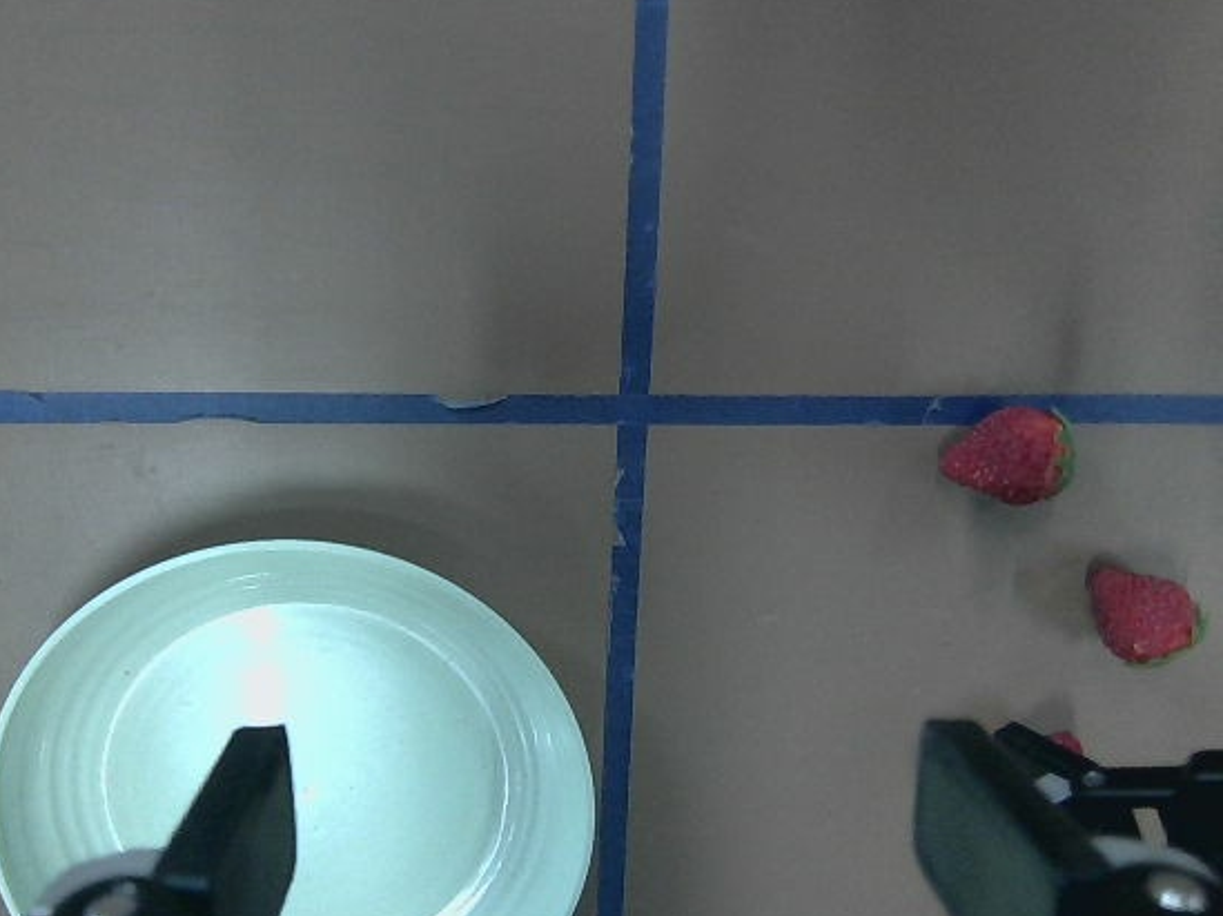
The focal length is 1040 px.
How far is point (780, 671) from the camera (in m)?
0.36
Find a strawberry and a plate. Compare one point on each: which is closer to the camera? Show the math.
Strawberry: pixel (1012, 458), depth ≈ 32.5 cm
Plate: pixel (444, 790), depth ≈ 36.2 cm
Compare the depths: 32.5 < 36.2
Closer: strawberry
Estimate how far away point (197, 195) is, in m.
0.31
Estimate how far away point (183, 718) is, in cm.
34.9
